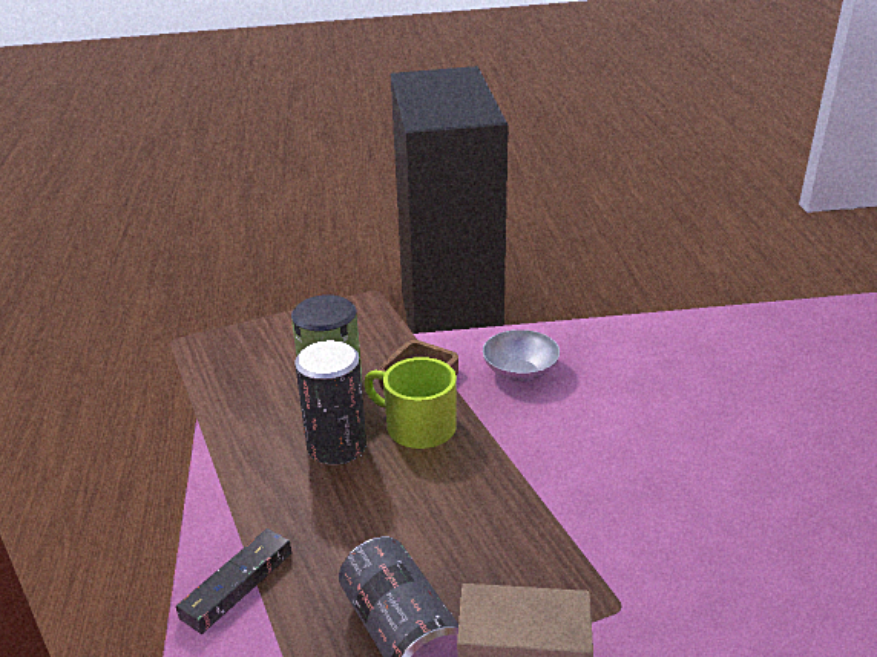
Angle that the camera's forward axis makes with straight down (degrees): 57
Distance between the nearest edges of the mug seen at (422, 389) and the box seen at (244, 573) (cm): 19.0
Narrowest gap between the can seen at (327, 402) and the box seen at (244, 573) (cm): 11.8
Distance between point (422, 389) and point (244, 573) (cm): 31.4
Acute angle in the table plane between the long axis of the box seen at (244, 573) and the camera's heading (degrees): 36
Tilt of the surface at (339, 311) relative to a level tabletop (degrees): 1
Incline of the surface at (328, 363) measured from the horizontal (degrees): 0
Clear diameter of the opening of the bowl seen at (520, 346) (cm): 8.8
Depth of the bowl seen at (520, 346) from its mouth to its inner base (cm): 2.9
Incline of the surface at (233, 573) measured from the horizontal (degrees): 0
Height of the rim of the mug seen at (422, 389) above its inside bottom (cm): 6.2
